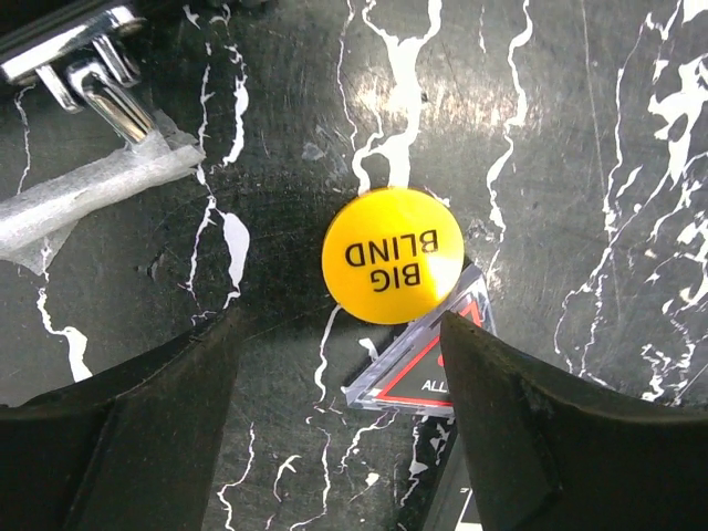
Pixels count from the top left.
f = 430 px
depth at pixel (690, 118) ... 5.8 in
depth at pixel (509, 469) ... 3.5 in
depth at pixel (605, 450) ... 2.2 in
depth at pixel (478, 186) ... 5.9 in
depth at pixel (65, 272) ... 5.8 in
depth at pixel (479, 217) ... 6.1 in
